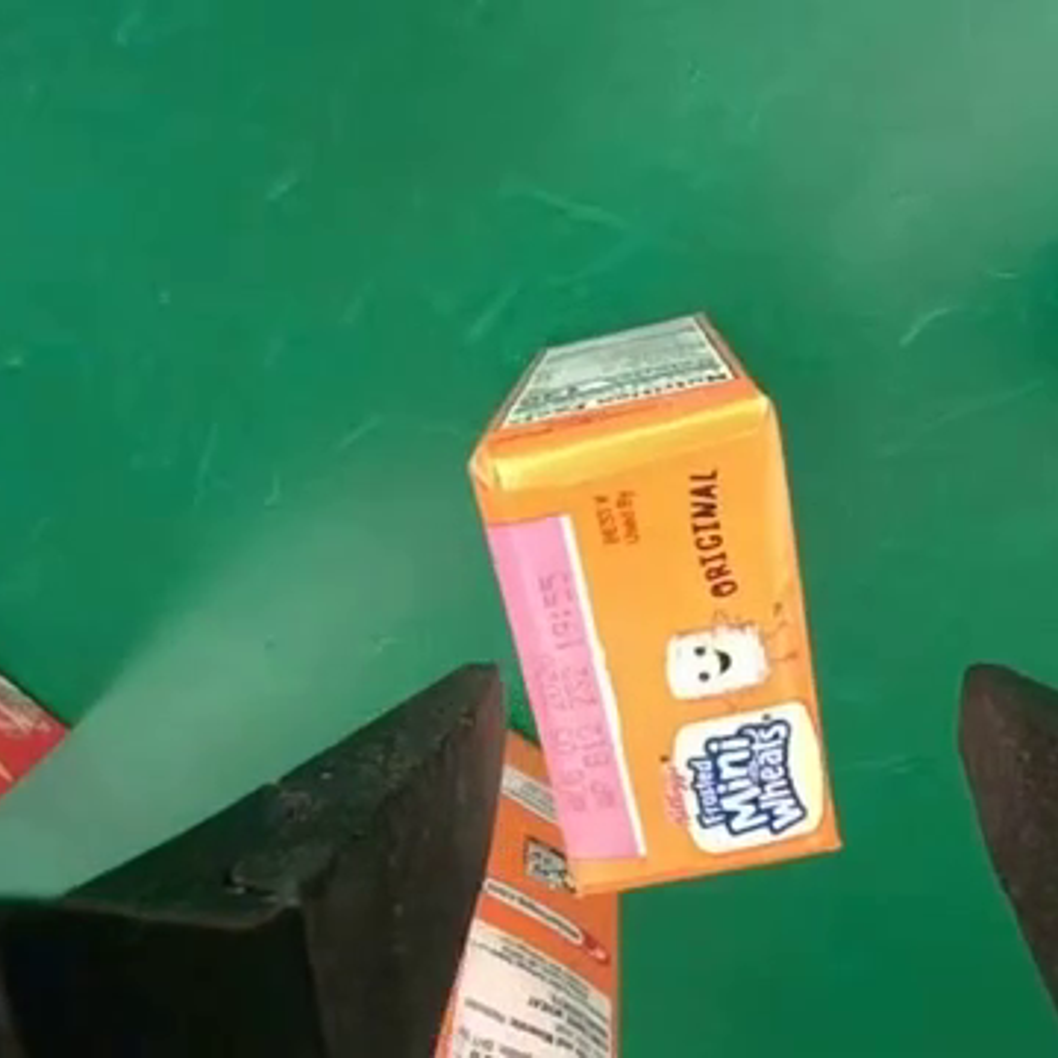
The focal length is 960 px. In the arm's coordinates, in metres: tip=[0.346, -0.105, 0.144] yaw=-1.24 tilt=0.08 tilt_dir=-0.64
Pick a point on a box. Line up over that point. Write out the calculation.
Box: at (642, 630)
Going straight down, the gripper lands at: (711, 622)
Error right in the image ≈ -0.010 m
Error up in the image ≈ -0.001 m
Image right, in the arm's axes = (cos(yaw), sin(yaw)) = (cos(-1.24), sin(-1.24)) = (0.325, -0.946)
Image up, in the arm's axes = (-sin(yaw), cos(yaw)) = (0.946, 0.325)
Move = error right × image right + error up × image up = -0.010 × (0.325, -0.946) + (-0.001) × (0.946, 0.325) = (-0.004, 0.009) m
New position = tip + move = (0.346, -0.105) + (-0.004, 0.009) = (0.342, -0.096) m
Distance to move = √((-0.004)² + 0.009²) = 0.010 m
Lined up to begin with (within 0.02 m)? 0.010 < 0.02, so yes
